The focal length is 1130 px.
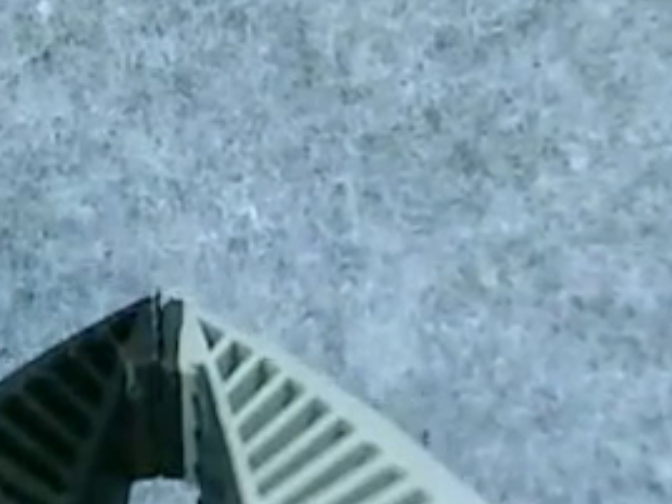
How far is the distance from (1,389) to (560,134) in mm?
68

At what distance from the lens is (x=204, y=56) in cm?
13.2

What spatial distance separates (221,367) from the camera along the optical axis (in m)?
0.114

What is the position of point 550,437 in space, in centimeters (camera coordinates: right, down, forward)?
(2.4, 2.1, 13.5)

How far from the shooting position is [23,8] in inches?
5.17

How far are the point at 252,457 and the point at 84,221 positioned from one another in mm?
45

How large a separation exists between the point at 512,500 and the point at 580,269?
0.091 ft

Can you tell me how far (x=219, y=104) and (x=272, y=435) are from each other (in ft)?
0.150

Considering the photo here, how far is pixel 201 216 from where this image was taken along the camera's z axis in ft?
0.438

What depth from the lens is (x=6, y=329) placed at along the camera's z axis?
0.442 feet

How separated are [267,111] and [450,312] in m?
0.032

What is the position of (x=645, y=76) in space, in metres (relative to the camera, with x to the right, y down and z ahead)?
(0.035, -0.020, 0.132)

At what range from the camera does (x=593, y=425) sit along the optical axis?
0.443ft

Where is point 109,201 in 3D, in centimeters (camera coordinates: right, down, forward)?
(-2.7, -0.6, 13.3)

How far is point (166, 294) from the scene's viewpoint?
0.134 meters

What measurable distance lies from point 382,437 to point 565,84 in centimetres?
5.1

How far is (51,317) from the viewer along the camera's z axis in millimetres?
135

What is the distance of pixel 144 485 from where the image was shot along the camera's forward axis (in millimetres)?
136
